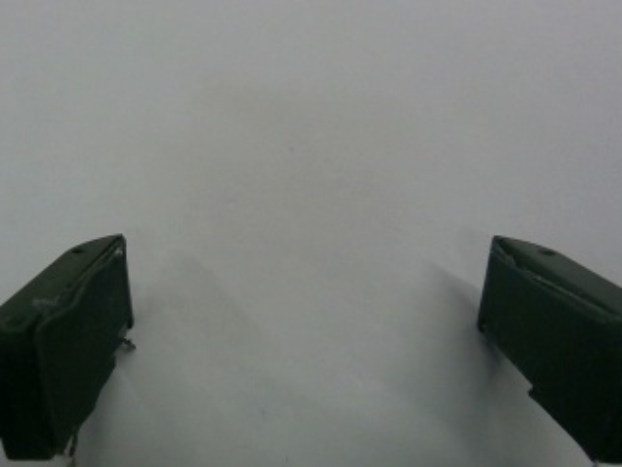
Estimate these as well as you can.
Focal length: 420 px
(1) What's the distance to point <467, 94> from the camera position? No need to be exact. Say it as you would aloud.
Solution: Six inches.
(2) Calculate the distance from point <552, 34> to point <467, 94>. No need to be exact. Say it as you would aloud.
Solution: Two inches.
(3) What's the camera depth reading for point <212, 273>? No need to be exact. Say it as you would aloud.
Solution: Four inches.
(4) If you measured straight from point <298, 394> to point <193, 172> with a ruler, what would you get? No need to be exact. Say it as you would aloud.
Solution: Three inches.
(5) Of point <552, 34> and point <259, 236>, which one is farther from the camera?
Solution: Point <552, 34>.
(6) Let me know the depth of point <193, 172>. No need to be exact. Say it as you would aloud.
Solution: Five inches.
